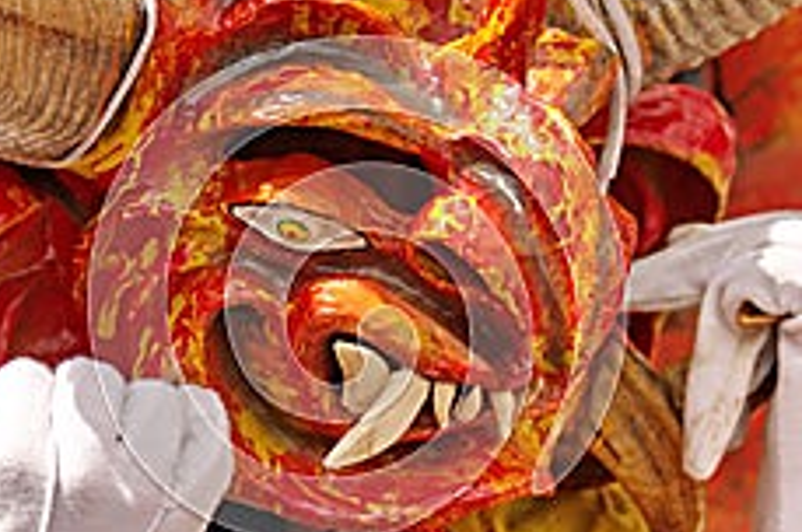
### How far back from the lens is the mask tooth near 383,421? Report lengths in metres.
Approx. 1.65 metres.

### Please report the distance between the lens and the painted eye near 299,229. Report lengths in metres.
Approx. 1.65 metres.

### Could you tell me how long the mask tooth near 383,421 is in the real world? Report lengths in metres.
Approx. 0.05 metres.

